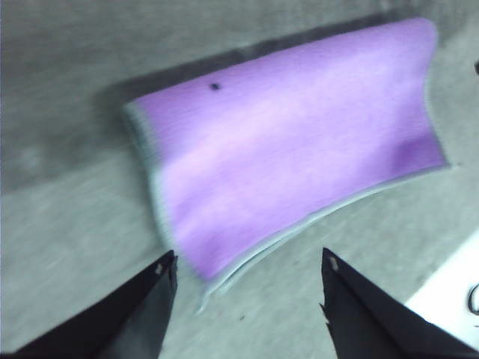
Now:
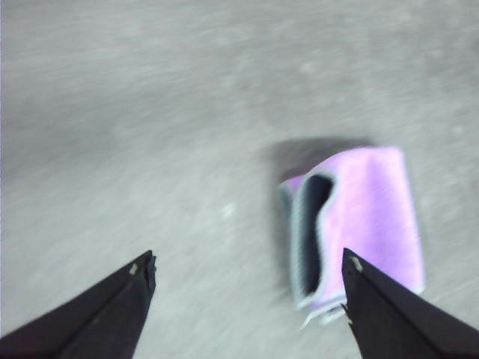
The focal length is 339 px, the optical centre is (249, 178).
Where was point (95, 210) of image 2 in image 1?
out of view
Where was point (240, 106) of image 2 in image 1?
out of view
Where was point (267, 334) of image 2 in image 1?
hidden
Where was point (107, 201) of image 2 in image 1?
out of view
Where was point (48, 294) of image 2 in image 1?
out of view
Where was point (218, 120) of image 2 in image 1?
out of view
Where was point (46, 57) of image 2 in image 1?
out of view
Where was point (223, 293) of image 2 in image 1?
[51, 288]
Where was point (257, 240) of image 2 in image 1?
[98, 199]
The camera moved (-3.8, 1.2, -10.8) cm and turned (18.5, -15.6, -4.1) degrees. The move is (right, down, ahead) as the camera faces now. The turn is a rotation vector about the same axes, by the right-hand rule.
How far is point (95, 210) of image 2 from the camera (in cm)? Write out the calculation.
In image 1: out of view, so can't triangulate
Estimated depth: about 25.0 cm
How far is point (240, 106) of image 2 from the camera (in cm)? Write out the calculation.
In image 1: out of view, so can't triangulate
Estimated depth: about 28.4 cm
